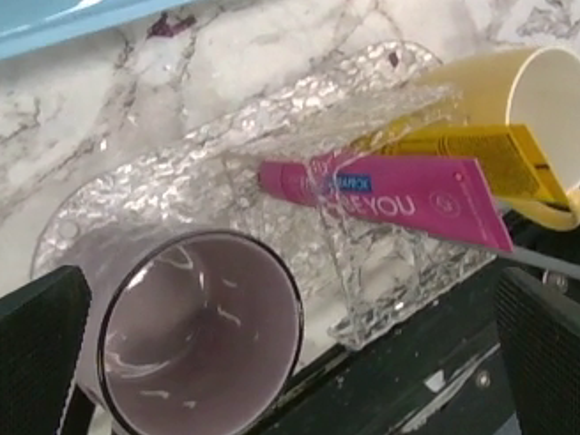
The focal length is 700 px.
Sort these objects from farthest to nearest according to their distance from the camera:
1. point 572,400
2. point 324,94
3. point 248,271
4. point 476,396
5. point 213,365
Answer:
point 476,396
point 324,94
point 213,365
point 248,271
point 572,400

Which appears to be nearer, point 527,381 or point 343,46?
point 527,381

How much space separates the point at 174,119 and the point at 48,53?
2.67 inches

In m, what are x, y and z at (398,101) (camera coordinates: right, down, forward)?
(0.055, -0.058, 0.346)

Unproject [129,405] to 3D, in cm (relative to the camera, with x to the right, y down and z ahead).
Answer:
(-6.8, 8.0, 29.9)

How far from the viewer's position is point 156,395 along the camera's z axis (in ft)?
1.062

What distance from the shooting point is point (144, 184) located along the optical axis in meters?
0.351

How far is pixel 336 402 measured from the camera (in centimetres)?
43.2

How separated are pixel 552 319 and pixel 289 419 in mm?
322

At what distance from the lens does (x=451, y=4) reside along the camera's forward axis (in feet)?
1.482

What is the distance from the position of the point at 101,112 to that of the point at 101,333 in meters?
0.126

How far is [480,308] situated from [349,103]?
193 millimetres

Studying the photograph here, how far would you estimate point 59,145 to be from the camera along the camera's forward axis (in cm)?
32.8

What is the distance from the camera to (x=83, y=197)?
33.6cm

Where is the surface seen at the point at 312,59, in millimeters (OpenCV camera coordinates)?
(13, -91, 397)

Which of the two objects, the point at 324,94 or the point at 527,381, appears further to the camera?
the point at 324,94

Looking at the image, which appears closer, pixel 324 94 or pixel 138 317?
pixel 138 317

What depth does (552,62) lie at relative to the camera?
365 millimetres

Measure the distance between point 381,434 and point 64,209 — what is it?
251 millimetres

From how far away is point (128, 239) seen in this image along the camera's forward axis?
0.960ft

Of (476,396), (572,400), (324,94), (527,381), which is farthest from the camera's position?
(476,396)

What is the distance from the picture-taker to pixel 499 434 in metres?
0.511

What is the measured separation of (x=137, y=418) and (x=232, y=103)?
171 millimetres
